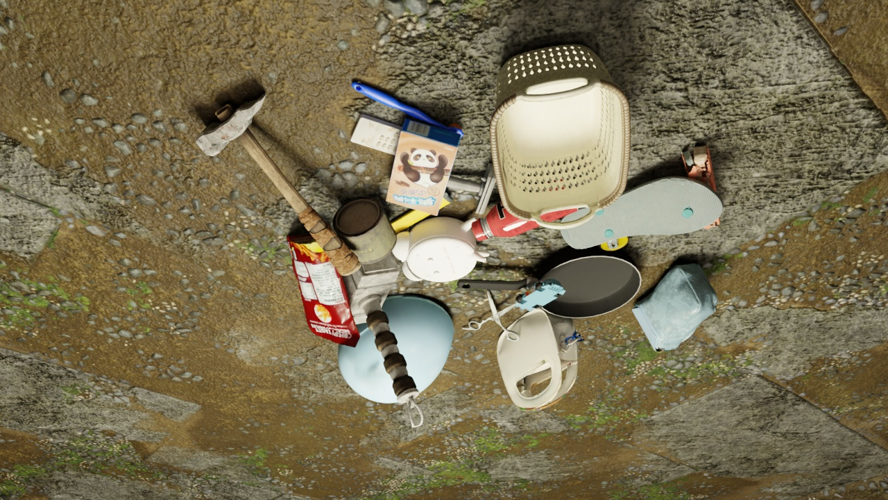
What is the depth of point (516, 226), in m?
1.026
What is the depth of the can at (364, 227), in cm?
107.1
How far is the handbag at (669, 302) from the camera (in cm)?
126.7
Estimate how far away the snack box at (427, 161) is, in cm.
97.7
